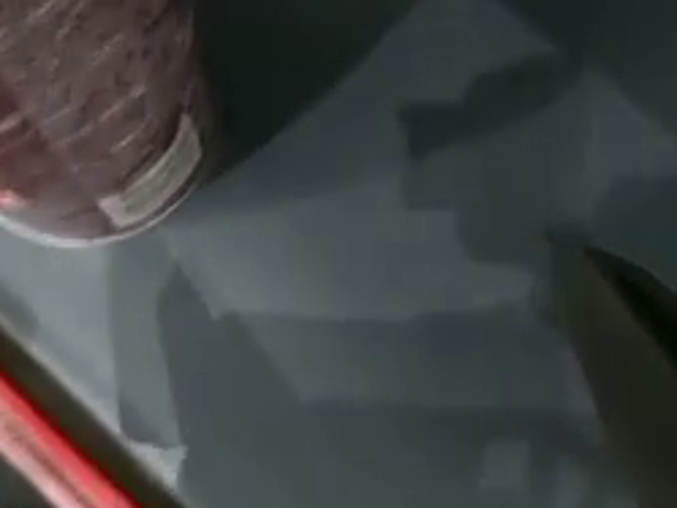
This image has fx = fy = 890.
**Ranking the spot at (x=31, y=36) and the spot at (x=324, y=368) by distance from the camera, which comes out farther?**
the spot at (x=324, y=368)

**Which one is farther, camera-wise: the spot at (x=294, y=4) or the spot at (x=20, y=47)?**
the spot at (x=294, y=4)

**Estimate, in the real 3D scene, the distance from the spot at (x=294, y=4) to the spot at (x=31, y=36).**
roughly 138 millimeters

**What is the true 3D distance from the spot at (x=417, y=479) to the spot at (x=335, y=63)?**
roughly 109 millimeters

**How far off is the spot at (x=20, y=47) from the spot at (x=175, y=319)?**
roughly 121 millimeters

**What is the distance between the camera and the spot at (x=175, y=319)?**
roughly 226 millimeters

**How far off is the spot at (x=335, y=63) from whoever took this picture?**
roughly 241 millimeters

**Less than 100 millimeters from the camera: is that where the spot at (x=417, y=479) is?**
no

